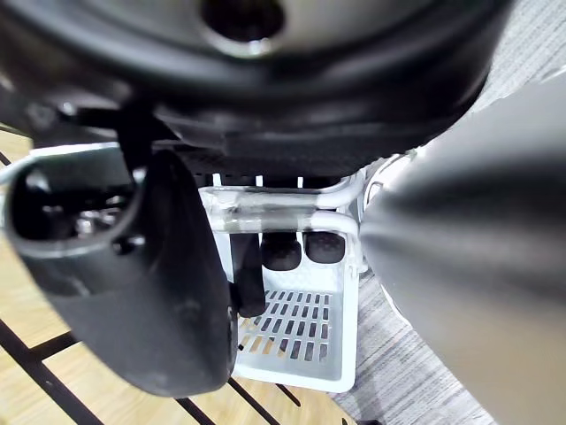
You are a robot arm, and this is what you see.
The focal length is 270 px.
What's nearer the camera in this picture, the surface at column 521, row 194 or the white handle at column 283, row 217?
The surface at column 521, row 194.
how far is the surface at column 269, row 324 from the white handle at column 283, row 217 in real life
28.9 centimeters.
Report the depth value at the surface at column 57, row 210.
5.7 centimeters.
